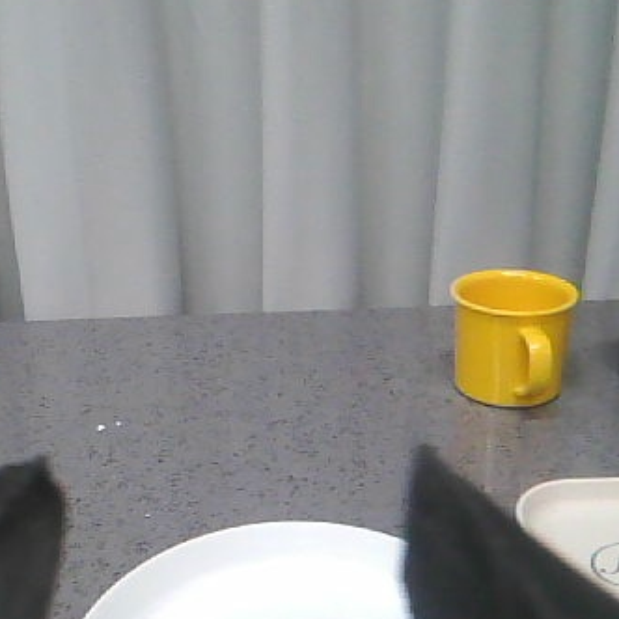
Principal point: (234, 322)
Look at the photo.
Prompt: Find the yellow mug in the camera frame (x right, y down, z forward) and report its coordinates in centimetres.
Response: (16.1, -0.3, 55.4)

